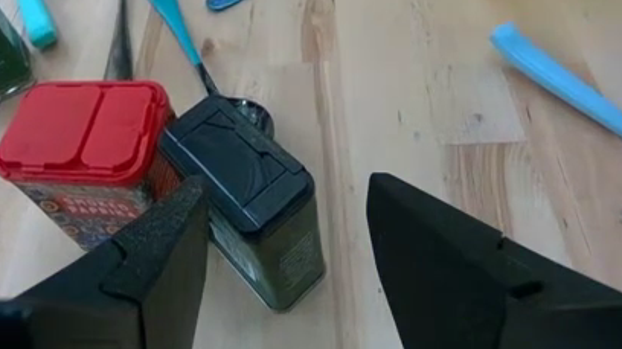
> Does the black-lidded jar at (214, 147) sit within 1.1 cm of the gripper's aim axis? Return a boolean.
False
> Does the distance from the fingertips to the red plastic lid, in a straight line, come to at most 4.8 cm? Return a boolean.
False
> Camera directions only: what left/right, up/down and forward/back move takes the red-lidded tin at (78, 156) to the black-lidded jar at (214, 147)? Answer in centimetres. Count left and up and forward as positive.
(-5.1, 0.4, -0.9)
